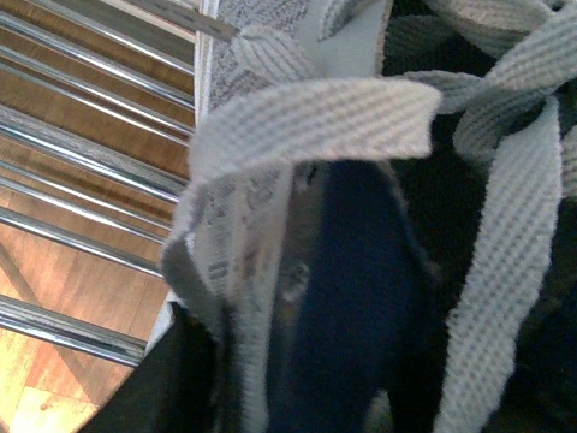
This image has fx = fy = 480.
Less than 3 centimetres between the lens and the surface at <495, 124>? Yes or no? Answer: no
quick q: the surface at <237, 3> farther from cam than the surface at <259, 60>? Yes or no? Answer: yes
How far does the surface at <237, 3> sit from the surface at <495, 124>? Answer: 6.6 centimetres
